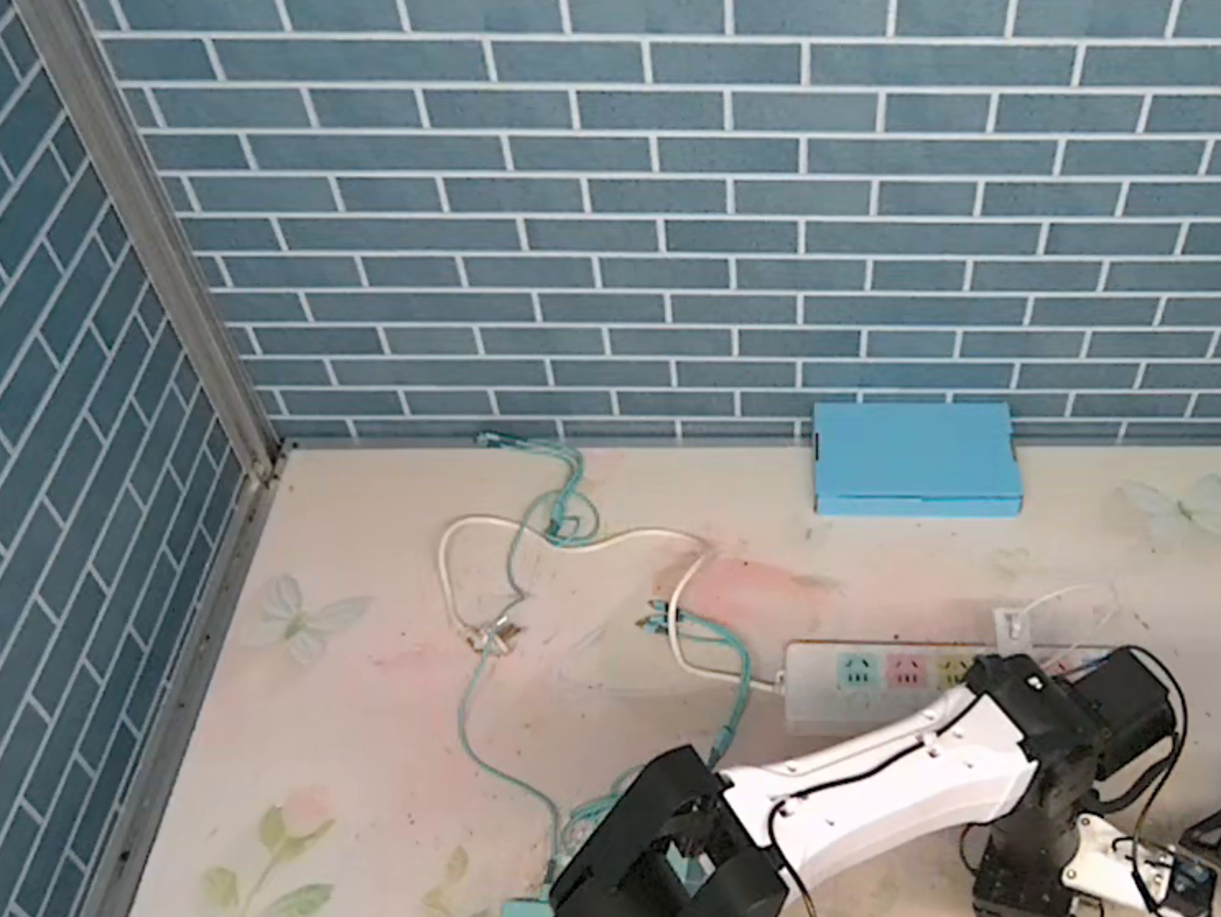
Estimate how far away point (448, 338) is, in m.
1.177
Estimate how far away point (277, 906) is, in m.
0.927
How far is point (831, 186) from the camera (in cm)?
104.4
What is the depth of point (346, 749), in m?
1.025
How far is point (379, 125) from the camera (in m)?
1.006
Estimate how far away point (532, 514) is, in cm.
118.0
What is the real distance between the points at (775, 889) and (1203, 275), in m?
0.818
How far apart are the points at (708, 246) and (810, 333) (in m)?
0.139
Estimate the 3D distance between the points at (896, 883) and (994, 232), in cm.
57.0
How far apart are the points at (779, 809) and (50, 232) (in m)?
0.765
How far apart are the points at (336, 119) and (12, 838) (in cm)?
60.9
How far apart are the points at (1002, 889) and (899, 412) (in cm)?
56.6
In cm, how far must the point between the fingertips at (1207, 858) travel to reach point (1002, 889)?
17.3
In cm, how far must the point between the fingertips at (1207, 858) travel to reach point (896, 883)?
23.1
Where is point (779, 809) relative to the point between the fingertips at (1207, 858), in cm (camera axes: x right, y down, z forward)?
-30.6, -9.9, -30.0
